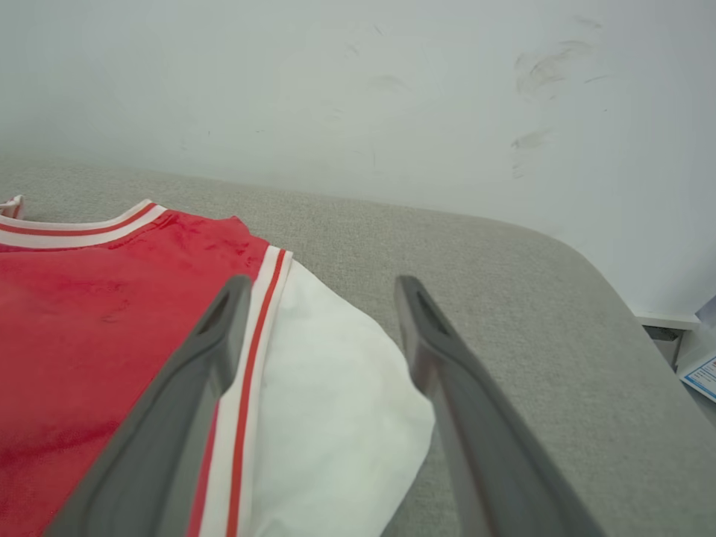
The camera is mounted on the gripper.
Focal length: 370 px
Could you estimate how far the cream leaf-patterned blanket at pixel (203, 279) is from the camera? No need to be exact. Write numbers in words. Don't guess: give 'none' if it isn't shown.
none
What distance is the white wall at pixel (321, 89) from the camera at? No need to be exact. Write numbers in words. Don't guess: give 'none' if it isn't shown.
Eighteen inches
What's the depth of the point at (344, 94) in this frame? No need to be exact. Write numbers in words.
Eighteen inches
